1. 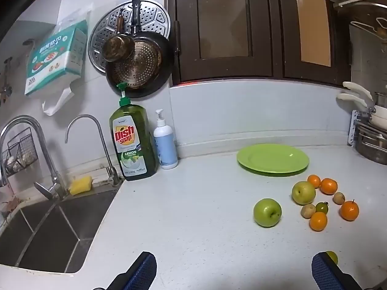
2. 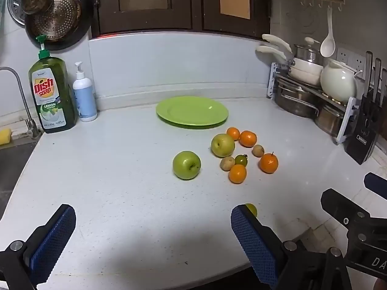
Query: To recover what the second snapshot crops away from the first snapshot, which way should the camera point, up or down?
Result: Up
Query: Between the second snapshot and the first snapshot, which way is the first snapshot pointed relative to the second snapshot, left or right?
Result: Left
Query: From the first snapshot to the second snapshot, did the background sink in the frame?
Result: No
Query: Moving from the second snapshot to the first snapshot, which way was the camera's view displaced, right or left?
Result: Left
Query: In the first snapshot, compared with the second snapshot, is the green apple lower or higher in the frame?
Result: Lower
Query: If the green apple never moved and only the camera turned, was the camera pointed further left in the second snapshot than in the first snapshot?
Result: No
